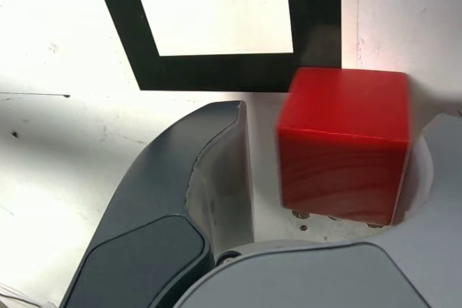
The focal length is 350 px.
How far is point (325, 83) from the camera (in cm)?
12.4
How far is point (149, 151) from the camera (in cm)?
9.5
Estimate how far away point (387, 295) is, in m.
0.052
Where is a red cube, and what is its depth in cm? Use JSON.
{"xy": [344, 126], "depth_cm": 10.4}
